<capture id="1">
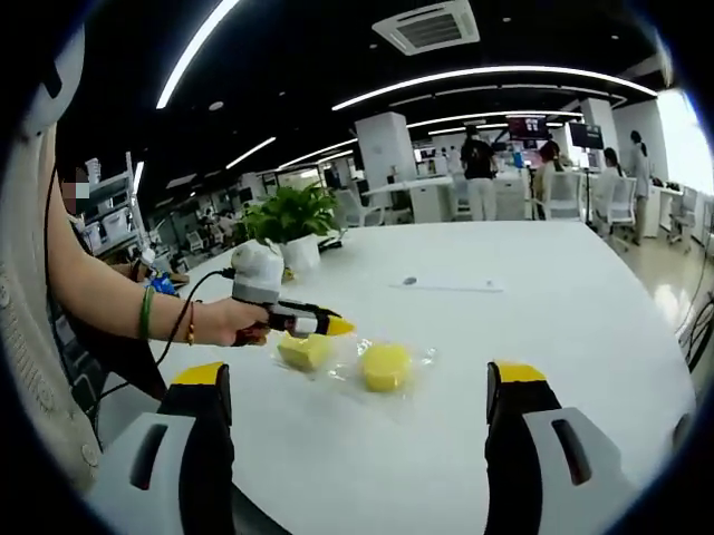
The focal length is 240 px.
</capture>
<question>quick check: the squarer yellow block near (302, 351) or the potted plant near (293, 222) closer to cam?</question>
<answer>The squarer yellow block</answer>
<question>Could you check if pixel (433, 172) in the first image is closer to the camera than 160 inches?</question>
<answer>Nope</answer>
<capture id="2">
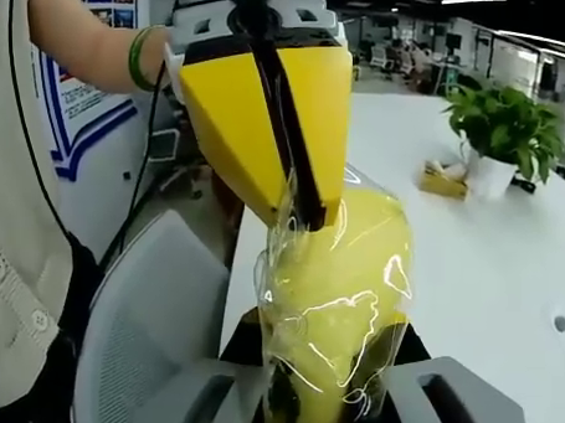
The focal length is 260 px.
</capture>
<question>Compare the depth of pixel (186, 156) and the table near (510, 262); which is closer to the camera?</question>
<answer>The table near (510, 262)</answer>
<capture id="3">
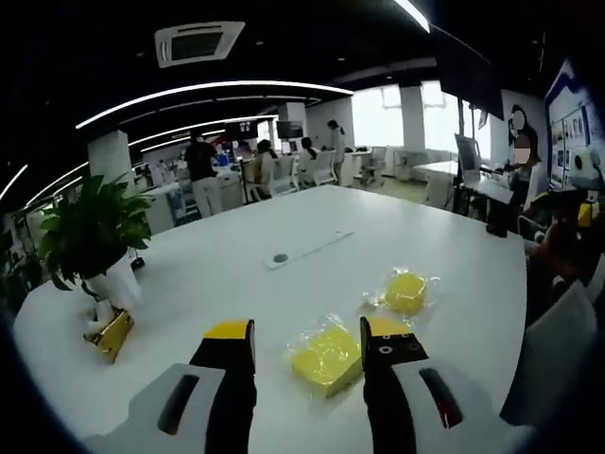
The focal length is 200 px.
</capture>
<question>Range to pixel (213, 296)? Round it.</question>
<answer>Approx. 16 inches</answer>
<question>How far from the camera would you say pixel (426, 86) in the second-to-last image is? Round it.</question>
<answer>Approx. 179 inches</answer>
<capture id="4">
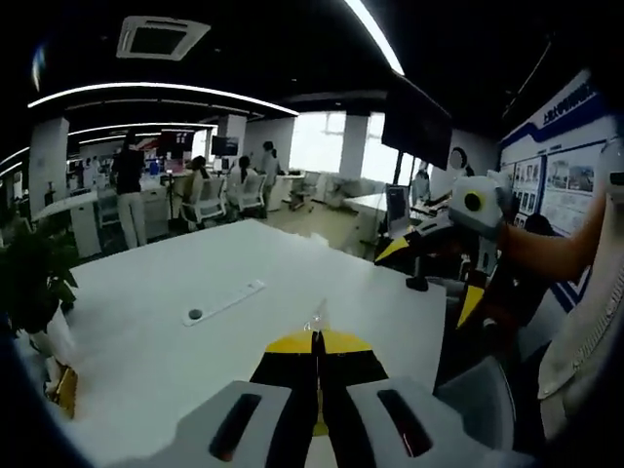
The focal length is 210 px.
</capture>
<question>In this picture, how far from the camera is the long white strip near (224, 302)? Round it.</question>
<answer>Approx. 21 inches</answer>
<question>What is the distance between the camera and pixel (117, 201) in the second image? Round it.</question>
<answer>Approx. 67 inches</answer>
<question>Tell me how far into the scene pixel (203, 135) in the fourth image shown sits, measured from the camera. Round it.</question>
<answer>Approx. 230 inches</answer>
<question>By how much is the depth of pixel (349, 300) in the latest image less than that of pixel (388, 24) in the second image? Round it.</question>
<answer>150 inches</answer>
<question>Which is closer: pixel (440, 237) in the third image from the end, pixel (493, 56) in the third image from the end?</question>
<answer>Pixel (440, 237) in the third image from the end</answer>
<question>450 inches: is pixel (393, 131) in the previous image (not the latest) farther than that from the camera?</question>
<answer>Nope</answer>
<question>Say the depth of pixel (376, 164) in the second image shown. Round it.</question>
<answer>Approx. 30 inches</answer>
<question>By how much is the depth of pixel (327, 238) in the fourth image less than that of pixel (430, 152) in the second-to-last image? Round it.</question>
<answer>23 inches</answer>
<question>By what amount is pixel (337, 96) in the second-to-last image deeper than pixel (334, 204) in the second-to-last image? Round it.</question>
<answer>Approx. 183 inches</answer>
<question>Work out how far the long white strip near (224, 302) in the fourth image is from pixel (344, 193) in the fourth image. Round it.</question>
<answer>Approx. 197 inches</answer>
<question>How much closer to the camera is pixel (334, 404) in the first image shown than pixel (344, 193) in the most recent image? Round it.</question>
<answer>195 inches</answer>
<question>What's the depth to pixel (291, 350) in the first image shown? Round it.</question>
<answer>Approx. 16 inches</answer>
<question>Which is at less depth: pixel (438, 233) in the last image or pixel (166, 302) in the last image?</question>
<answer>Pixel (438, 233) in the last image</answer>
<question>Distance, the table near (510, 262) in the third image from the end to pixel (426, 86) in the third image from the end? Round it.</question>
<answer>Approx. 223 inches</answer>
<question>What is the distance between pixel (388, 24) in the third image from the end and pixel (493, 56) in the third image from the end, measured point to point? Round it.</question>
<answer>Approx. 100 inches</answer>
